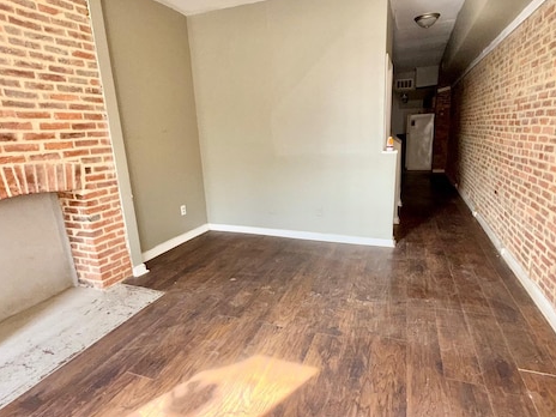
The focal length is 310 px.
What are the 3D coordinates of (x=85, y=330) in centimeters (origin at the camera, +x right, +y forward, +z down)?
(-132, 228, 84)

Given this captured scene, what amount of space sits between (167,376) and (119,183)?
70.7 inches

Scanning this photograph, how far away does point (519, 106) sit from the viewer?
106 inches

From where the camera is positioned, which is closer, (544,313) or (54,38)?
(544,313)

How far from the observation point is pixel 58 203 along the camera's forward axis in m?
2.74

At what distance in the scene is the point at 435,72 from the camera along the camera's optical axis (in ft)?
22.5

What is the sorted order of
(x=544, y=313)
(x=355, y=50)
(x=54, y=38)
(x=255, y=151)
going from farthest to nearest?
(x=255, y=151), (x=355, y=50), (x=54, y=38), (x=544, y=313)

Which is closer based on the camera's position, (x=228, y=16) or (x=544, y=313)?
(x=544, y=313)

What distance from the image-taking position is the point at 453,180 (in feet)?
21.0

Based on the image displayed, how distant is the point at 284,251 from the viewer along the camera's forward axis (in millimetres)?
3429

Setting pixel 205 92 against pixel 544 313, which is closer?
pixel 544 313

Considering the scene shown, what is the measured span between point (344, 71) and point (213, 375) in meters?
2.92

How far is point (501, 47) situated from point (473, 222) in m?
2.16

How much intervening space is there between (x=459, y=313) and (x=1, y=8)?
12.0ft

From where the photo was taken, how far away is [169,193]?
3647 millimetres

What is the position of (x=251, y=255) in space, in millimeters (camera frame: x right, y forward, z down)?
(-271, 3357, 506)

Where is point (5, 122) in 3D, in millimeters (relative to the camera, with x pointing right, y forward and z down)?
(-1750, 2127, -560)

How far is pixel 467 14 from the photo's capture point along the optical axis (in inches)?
127

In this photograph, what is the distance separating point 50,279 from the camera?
108 inches

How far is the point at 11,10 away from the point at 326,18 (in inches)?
98.9

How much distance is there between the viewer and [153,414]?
1.57 metres

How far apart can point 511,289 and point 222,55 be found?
148 inches

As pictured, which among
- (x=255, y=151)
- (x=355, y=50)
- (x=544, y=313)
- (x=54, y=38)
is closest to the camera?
(x=544, y=313)
